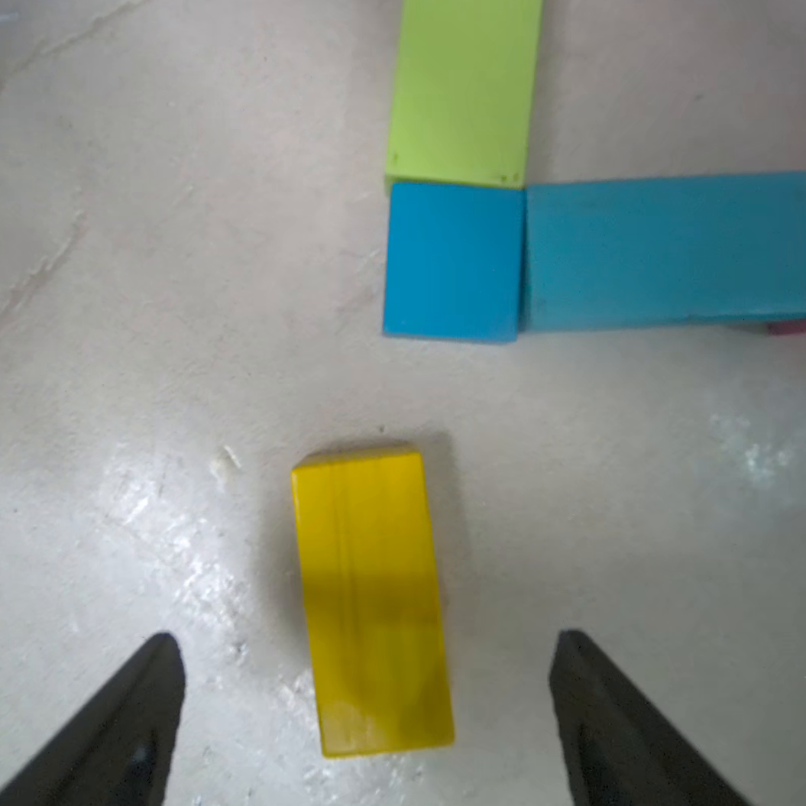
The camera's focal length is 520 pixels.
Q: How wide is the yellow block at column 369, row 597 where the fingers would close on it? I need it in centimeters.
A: 3.0
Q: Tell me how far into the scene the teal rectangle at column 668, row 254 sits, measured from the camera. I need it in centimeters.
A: 11.0
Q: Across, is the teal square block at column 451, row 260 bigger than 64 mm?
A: no
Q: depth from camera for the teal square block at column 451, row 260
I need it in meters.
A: 0.111
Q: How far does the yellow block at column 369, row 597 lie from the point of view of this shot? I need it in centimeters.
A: 11.3
